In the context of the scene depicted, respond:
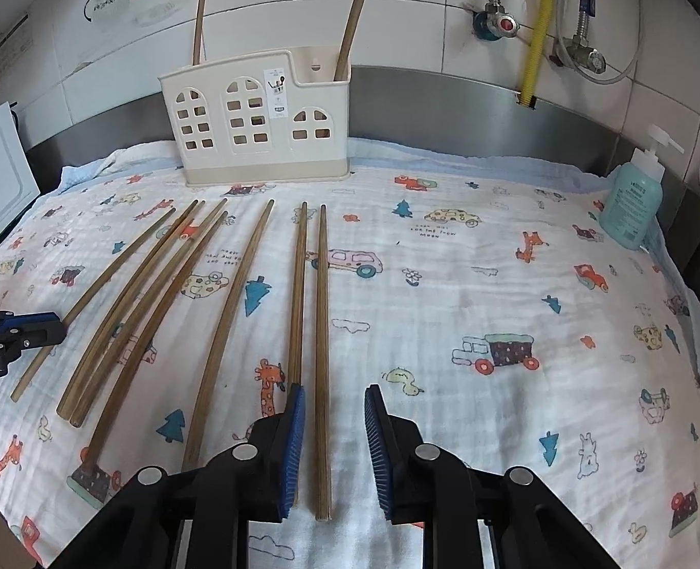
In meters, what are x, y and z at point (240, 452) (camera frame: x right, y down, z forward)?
(-0.028, 0.043, 0.070)

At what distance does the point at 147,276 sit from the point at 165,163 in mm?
271

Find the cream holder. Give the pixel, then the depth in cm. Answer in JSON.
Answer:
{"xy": [256, 120], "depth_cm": 26.8}

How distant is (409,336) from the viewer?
0.178m

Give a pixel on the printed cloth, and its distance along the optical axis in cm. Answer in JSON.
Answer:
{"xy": [486, 299], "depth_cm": 20.0}

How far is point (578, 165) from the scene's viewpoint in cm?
37.7

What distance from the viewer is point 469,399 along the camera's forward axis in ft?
0.486

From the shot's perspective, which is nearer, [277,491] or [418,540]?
[277,491]

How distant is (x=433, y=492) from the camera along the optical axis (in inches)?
2.37

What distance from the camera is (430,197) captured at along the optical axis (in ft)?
0.977

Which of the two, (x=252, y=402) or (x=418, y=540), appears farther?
(x=252, y=402)

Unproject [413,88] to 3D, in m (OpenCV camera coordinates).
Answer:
(0.084, -0.255, 0.348)

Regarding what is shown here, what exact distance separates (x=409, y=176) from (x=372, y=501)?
308mm

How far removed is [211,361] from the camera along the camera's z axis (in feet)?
0.523

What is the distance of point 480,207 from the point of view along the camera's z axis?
288 millimetres

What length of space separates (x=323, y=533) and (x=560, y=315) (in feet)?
0.668

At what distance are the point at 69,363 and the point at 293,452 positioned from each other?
0.639ft

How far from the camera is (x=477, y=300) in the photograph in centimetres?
19.9

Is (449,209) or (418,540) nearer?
(418,540)
